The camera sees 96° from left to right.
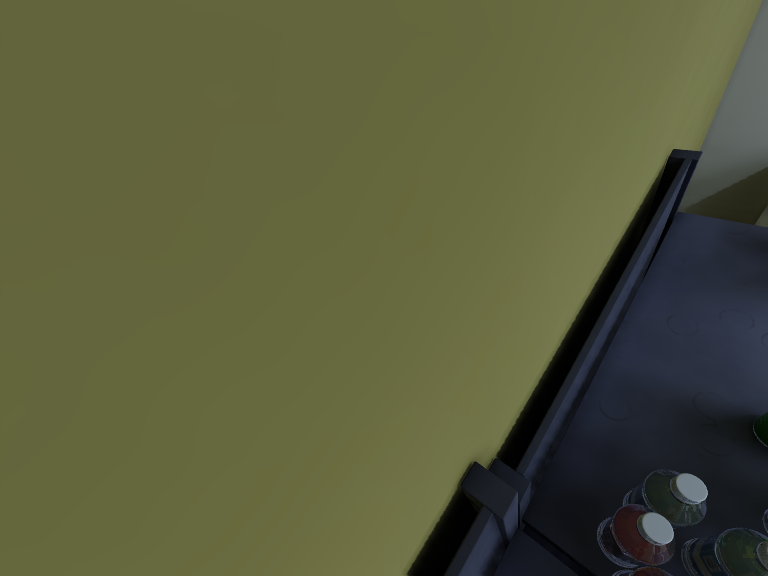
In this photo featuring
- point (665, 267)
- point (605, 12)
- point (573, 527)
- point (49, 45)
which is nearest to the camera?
point (49, 45)

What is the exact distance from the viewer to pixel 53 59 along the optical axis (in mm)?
65

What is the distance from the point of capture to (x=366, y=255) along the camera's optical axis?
0.150m

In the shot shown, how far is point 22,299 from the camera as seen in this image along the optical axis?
0.073 meters

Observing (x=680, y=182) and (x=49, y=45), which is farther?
(x=680, y=182)

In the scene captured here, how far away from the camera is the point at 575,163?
32.4 cm

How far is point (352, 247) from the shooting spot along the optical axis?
14.2 cm

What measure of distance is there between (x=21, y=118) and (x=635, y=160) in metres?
0.697

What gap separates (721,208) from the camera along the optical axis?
1.988 metres

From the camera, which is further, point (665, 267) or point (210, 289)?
point (665, 267)

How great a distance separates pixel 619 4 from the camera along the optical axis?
0.867ft

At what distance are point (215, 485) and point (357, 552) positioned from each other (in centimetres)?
18.9

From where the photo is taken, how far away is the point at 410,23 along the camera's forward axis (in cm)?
12.3

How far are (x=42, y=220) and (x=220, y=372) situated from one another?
0.209 ft

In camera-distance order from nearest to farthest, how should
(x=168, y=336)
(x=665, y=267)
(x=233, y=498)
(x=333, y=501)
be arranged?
(x=168, y=336) → (x=233, y=498) → (x=333, y=501) → (x=665, y=267)

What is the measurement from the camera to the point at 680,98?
671 millimetres

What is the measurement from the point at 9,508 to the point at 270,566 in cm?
13.7

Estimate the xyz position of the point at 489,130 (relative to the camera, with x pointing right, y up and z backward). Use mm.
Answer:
(58, 87, -189)

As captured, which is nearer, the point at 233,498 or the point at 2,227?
the point at 2,227

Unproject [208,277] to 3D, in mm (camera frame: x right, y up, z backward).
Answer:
(-52, 3, -101)

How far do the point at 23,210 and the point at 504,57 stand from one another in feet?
0.652

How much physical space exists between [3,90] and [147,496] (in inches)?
4.56

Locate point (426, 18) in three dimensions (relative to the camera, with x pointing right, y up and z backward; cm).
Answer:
(1.6, 10.1, -12.8)
